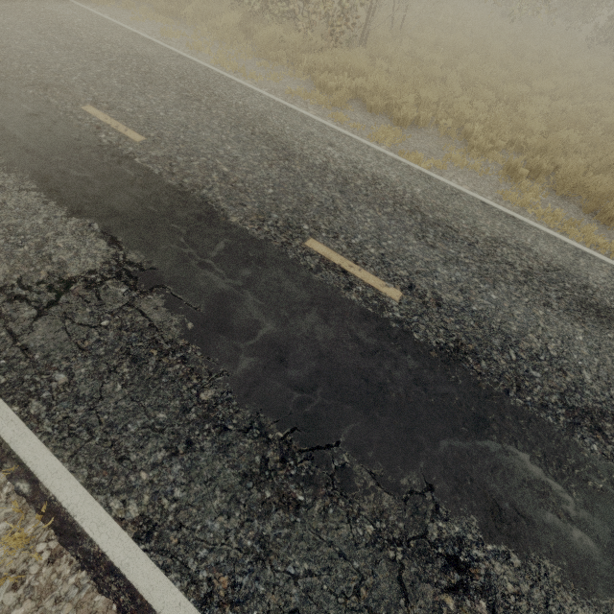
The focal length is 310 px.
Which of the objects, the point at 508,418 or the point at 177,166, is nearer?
the point at 508,418

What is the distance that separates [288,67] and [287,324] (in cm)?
904

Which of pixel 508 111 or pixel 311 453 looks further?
pixel 508 111

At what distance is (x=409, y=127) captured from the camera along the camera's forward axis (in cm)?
789

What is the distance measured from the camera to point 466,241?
5.03m

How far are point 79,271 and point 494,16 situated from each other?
24.7 metres

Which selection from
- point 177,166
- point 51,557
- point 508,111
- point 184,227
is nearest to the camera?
point 51,557

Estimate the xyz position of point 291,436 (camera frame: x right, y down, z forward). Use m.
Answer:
(-0.15, 1.22, 2.88)

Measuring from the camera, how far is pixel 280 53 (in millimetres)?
8992

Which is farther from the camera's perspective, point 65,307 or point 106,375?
point 65,307

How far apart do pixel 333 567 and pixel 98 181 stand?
5447 mm

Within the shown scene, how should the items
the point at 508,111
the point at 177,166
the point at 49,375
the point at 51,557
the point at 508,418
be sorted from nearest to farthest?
the point at 51,557 < the point at 49,375 < the point at 508,418 < the point at 177,166 < the point at 508,111

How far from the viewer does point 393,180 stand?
5.83m

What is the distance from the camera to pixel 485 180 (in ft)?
22.5

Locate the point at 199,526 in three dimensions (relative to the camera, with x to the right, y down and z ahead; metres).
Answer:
(-0.86, 1.74, 2.44)

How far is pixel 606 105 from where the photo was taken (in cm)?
1042

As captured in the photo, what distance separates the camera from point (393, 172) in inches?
238

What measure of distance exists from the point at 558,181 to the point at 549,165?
423 millimetres

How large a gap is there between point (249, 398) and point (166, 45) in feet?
32.5

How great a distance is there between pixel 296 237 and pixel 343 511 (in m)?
3.30

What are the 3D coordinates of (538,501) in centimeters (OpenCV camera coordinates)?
(215, 180, 285)

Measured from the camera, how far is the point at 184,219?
4285 millimetres

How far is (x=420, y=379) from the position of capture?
133 inches
